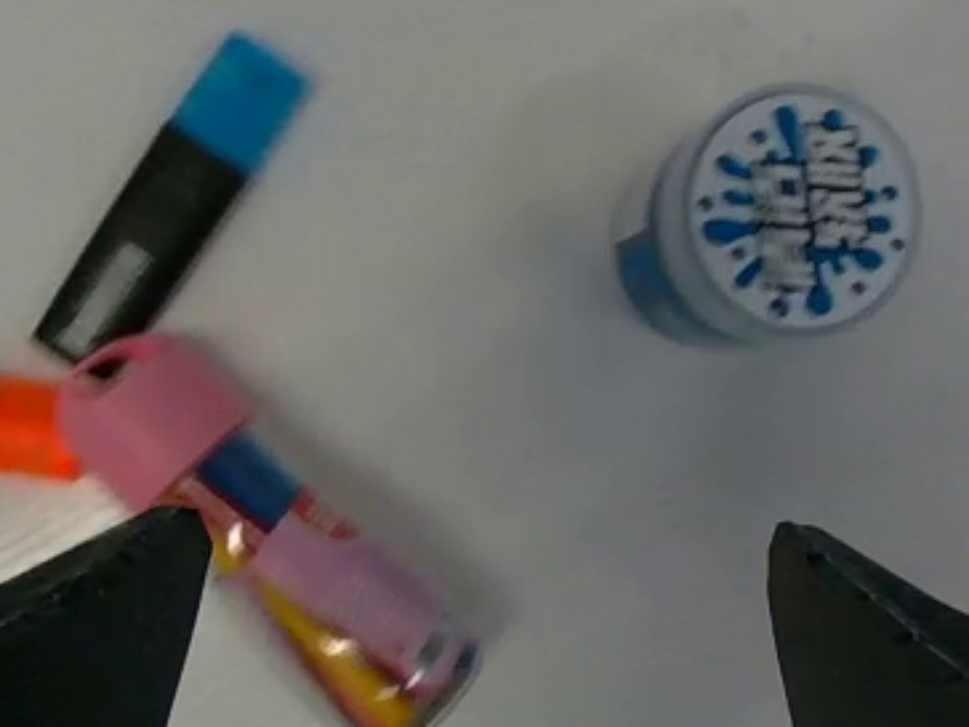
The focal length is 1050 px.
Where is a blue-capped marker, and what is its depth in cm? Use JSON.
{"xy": [206, 158], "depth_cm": 29.0}
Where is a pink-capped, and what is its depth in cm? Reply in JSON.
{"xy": [139, 424], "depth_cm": 26.8}
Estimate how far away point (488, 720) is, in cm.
32.1
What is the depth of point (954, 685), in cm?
8.6
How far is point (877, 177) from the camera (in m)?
0.26
